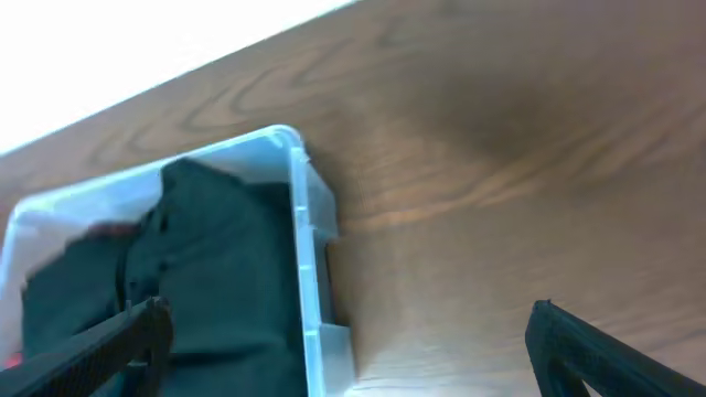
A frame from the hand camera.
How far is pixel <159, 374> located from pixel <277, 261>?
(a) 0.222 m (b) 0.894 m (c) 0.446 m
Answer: (a)
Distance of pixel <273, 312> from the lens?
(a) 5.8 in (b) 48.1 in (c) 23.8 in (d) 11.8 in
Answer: (d)
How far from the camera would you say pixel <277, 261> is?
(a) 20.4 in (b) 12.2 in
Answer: (b)
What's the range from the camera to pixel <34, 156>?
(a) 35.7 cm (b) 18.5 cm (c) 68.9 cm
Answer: (c)
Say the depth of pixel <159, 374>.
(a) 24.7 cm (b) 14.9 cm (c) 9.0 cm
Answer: (c)
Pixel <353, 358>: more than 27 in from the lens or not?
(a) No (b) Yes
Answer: (a)
